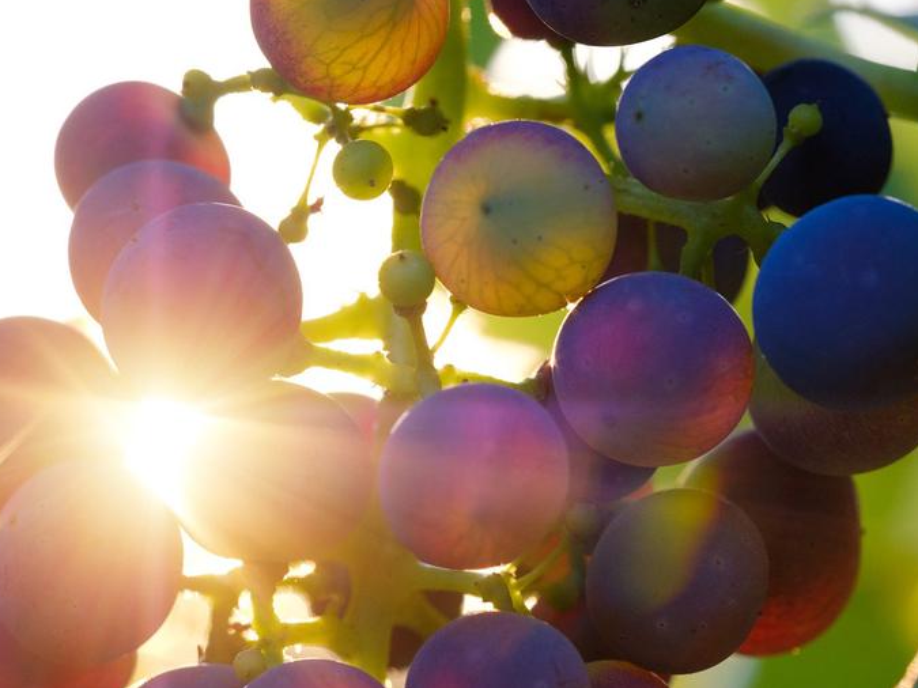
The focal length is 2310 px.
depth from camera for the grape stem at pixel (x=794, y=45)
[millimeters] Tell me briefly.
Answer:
I'd estimate 180 mm.
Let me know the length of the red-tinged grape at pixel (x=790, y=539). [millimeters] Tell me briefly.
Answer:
Somewhere around 16 mm.
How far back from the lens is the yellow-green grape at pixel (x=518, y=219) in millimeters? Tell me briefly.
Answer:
152 mm or so.
